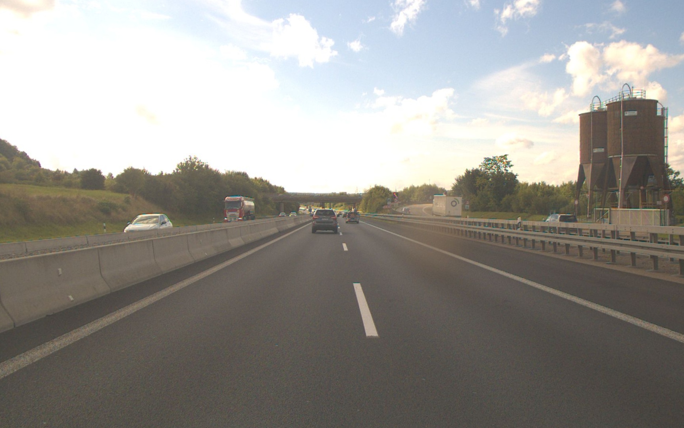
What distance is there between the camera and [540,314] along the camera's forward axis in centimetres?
965

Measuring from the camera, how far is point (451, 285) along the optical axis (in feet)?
44.2

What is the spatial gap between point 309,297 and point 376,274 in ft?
14.6

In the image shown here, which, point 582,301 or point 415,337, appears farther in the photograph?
point 582,301

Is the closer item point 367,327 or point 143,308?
point 367,327

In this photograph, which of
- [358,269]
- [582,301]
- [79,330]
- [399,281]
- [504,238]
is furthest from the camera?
[504,238]

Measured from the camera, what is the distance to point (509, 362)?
6537 mm

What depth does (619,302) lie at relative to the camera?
10.9m

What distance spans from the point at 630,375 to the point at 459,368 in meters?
1.61

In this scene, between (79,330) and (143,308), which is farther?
(143,308)

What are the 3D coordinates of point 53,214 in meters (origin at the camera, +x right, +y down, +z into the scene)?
(-24.60, 0.07, 55.55)

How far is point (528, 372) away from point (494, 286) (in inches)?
291

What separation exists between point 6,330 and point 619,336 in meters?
7.64

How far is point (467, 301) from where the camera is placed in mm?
10992

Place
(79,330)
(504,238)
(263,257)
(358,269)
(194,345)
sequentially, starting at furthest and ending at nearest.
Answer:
1. (504,238)
2. (263,257)
3. (358,269)
4. (79,330)
5. (194,345)

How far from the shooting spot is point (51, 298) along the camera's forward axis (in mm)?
9534

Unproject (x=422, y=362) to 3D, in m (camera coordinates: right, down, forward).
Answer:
(0.83, 1.44, 6.55)

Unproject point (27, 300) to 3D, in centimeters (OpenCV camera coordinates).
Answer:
(-429, 112, 889)

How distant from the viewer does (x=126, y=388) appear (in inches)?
222

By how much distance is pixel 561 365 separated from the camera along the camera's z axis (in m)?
6.39

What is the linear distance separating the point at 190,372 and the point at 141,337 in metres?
1.91

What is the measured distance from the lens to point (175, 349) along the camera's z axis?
7.14 meters

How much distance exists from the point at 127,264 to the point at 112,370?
737 centimetres
